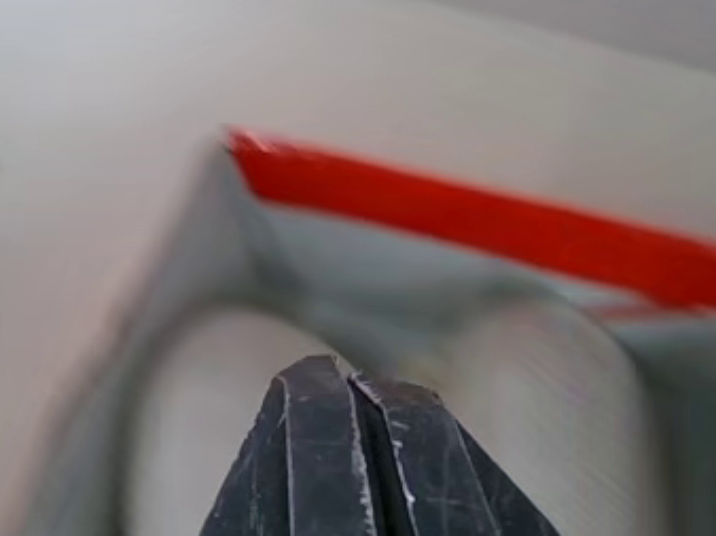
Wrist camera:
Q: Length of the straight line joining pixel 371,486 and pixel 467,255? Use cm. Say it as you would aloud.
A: Thirteen centimetres.
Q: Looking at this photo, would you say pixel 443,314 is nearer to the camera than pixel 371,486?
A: No.
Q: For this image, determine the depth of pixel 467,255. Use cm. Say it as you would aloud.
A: Twenty centimetres.
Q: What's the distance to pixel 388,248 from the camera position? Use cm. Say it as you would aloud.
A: Twenty centimetres.
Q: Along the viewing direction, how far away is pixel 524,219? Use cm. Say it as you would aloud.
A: Eighteen centimetres.
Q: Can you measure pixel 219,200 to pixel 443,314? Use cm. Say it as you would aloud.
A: Seven centimetres.
